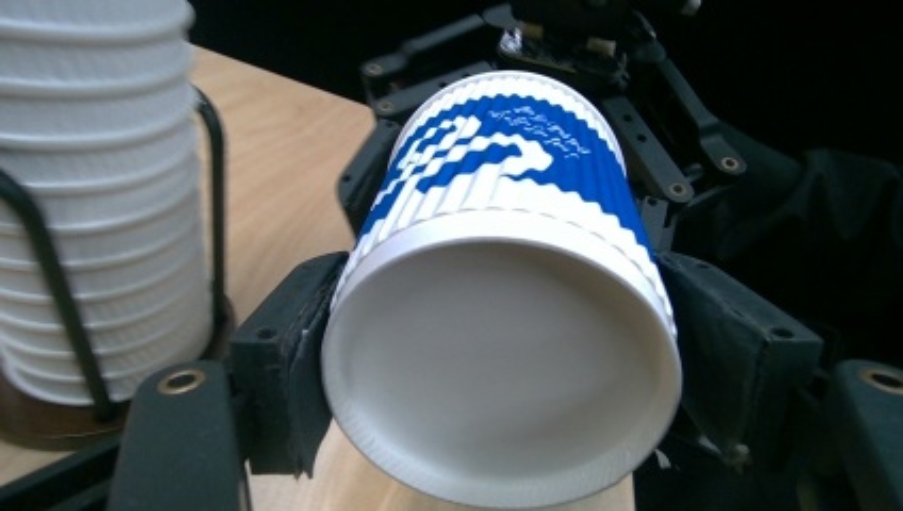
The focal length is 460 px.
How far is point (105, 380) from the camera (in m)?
0.178
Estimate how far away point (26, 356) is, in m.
0.173
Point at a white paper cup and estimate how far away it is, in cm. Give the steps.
Location: (503, 365)
Edge pixels: (325, 352), (647, 248)
Size in pixels = √((647 - 325)² + (352 - 248)²) = 338 px
Actual size ≈ 5.3 cm
Depth = focal length × actual size / size in pixels = 460 × 5.3 / 338 = 7.2 cm
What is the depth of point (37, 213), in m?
0.129
